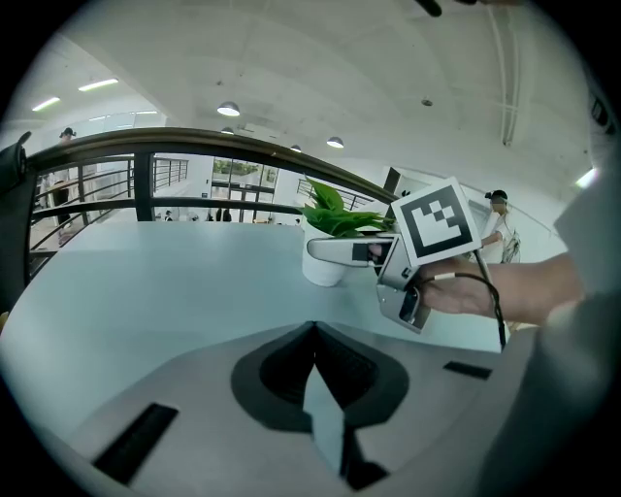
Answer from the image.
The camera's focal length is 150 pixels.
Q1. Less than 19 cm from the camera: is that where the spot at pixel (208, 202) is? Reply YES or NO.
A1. NO.

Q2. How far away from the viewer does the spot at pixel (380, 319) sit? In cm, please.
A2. 21.3 cm.

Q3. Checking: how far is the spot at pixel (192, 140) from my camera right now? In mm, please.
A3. 302 mm.

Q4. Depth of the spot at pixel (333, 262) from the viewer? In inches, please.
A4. 6.8 in.

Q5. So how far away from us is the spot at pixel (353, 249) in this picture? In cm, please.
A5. 16.0 cm.

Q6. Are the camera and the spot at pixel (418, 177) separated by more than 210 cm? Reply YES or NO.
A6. YES.

